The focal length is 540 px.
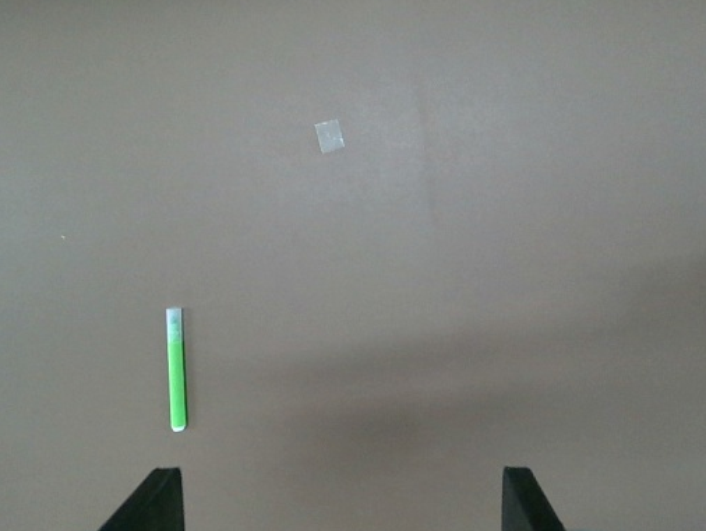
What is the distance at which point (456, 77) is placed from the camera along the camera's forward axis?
533mm

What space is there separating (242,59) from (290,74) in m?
0.052

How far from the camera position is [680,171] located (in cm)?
51.7

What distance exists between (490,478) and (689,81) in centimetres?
44.5

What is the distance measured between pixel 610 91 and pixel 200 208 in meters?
0.428

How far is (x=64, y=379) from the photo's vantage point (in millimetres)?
596

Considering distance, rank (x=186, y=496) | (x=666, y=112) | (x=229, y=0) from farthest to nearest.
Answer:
(x=186, y=496) → (x=229, y=0) → (x=666, y=112)

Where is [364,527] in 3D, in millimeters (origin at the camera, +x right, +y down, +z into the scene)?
(13, 281, 573)

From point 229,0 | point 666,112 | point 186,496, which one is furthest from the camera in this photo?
point 186,496

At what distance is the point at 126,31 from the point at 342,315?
36.4cm

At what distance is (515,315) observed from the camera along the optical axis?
0.543 metres

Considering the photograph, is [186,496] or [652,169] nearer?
[652,169]

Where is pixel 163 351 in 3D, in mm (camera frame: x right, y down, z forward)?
(-201, 91, 582)

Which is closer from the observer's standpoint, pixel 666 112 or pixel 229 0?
pixel 666 112

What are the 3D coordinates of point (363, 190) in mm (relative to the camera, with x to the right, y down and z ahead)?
(11, -75, 550)

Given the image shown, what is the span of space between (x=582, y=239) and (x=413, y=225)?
170 mm

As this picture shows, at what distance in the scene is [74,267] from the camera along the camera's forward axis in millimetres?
586

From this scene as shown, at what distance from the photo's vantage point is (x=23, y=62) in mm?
576

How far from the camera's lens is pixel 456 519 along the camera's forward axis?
1.846ft

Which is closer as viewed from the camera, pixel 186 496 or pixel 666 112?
pixel 666 112

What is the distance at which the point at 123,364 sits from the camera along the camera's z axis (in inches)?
23.15

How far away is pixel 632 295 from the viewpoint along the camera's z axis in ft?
1.738

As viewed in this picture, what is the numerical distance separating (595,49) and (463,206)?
19.7cm
